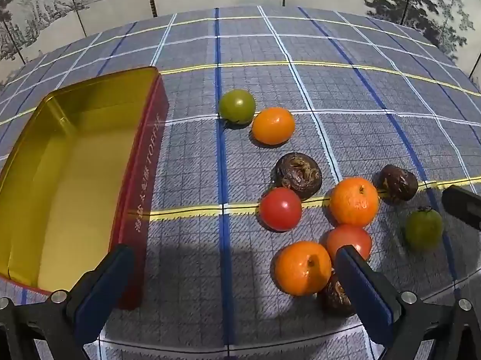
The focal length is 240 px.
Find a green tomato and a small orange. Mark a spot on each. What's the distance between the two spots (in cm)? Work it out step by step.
Green tomato: at (237, 106), depth: about 21.4 cm
Small orange: at (274, 123), depth: about 20.1 cm
Gap across the image: about 3.7 cm
Depth gap = 21.4 - 20.1 = 1.3 cm
Distance = sqrt(gap across the image^2 + depth gap^2) = sqrt(3.7^2 + 1.3^2) = 3.9 cm
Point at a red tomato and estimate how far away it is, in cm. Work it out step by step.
Position in the image: (281, 207)
Edge pixels: (266, 225), (296, 194)
Apparent span = sqrt((296 - 266)^2 + (225 - 194)^2) = 43 px
Real span: about 3.0 cm
Depth = focal length * real span / apparent span = 240 * 3.0 / 43 = 16.7 cm
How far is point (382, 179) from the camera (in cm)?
18.0
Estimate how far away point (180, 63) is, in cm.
31.8
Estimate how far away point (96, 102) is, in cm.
25.7
